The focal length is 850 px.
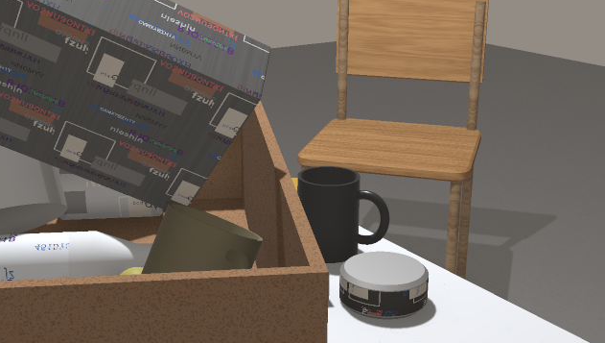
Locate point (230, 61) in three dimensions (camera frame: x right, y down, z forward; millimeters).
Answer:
(-54, -83, 640)

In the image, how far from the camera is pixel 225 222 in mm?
747

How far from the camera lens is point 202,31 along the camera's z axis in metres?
0.645

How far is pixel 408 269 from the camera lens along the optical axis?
2.661 feet

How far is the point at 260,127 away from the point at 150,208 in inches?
10.44

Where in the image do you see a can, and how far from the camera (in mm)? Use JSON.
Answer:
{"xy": [383, 284], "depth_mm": 779}

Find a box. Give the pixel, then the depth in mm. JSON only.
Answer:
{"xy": [97, 73], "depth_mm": 630}

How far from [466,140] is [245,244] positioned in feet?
5.590

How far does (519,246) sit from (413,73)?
0.754 m

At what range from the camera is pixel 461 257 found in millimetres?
2528

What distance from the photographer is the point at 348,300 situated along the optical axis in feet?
2.621

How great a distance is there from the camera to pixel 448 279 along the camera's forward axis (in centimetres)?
87.3

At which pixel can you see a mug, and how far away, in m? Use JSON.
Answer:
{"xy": [337, 210], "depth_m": 0.890}

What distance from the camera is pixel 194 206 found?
1060mm

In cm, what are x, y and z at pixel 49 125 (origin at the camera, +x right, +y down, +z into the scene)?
(-20.4, -3.7, 67.8)

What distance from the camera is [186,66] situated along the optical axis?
2.018 ft
